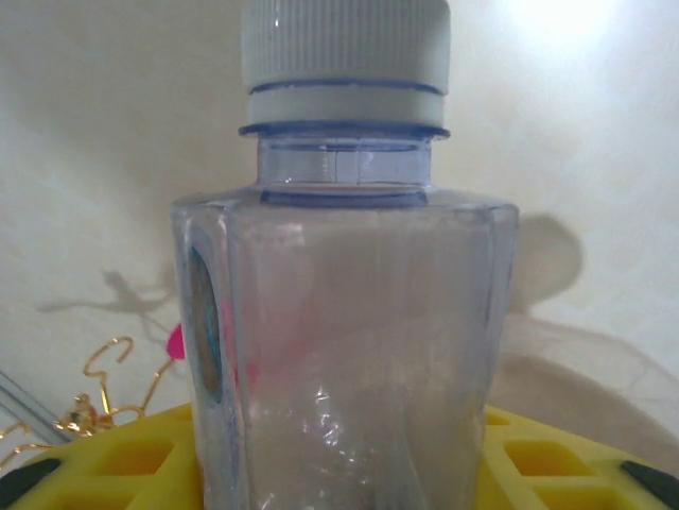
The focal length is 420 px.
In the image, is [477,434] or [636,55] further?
[636,55]

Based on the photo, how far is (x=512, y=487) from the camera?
5.8cm

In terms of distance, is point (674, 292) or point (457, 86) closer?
point (457, 86)

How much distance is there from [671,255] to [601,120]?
0.124 metres

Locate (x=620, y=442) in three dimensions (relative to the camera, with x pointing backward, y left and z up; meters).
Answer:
(-0.204, -0.138, -0.091)

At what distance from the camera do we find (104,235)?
409 mm

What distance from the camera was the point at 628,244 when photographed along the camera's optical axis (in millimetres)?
302

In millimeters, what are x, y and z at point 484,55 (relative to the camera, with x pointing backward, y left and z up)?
(-247, -86, 120)

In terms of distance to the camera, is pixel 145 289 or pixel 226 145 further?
pixel 145 289

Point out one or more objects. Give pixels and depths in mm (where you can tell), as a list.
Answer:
- clear plastic bottle (346,319)
- white cap (346,54): 65 mm

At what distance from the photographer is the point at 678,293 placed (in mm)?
319

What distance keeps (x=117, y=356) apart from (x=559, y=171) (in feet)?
1.818

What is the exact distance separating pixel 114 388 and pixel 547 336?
1.995 feet

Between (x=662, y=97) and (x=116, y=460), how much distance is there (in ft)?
1.022

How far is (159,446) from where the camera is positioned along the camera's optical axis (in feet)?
0.232

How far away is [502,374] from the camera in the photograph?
25.2 cm

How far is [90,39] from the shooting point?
28.9 cm

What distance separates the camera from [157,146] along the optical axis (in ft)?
1.087
